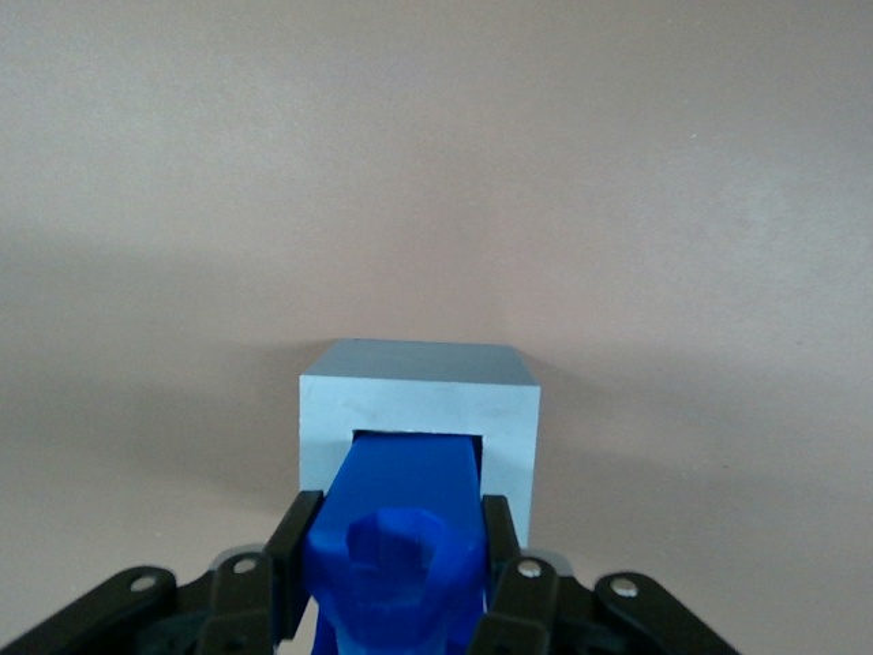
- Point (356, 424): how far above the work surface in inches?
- 3.2 in
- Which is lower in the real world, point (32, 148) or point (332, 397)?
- point (32, 148)
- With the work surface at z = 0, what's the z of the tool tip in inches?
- 4.9 in
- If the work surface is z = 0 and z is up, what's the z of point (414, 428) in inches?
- 3.2 in
